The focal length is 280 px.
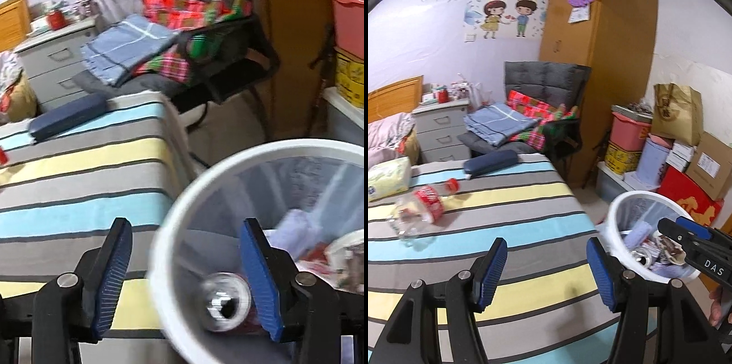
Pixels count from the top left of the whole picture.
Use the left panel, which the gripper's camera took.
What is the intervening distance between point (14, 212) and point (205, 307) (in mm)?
254

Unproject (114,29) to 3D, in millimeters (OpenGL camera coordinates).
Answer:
(-237, 524, -854)

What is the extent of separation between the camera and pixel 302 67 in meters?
0.887

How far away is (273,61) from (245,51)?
0.093m

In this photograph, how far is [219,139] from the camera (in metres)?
1.198

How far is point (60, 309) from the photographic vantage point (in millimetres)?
65

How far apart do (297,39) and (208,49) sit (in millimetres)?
428

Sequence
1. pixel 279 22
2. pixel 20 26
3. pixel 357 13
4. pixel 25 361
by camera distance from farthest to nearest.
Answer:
pixel 20 26 > pixel 279 22 > pixel 357 13 > pixel 25 361

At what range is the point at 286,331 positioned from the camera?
6.5cm

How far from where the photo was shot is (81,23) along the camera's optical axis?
0.997m

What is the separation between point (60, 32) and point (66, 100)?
1.052 ft

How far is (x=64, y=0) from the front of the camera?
4.030 ft

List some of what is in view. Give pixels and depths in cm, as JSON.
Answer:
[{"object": "drink can", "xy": [226, 302], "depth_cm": 19.6}, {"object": "bin", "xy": [170, 242], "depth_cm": 21.8}]

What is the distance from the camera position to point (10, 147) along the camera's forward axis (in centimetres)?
43.2

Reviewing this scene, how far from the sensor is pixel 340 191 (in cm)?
26.6

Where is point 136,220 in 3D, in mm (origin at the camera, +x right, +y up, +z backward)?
(-43, -37, -268)

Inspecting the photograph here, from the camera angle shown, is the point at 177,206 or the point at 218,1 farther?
the point at 218,1

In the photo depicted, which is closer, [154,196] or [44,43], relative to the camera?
[154,196]
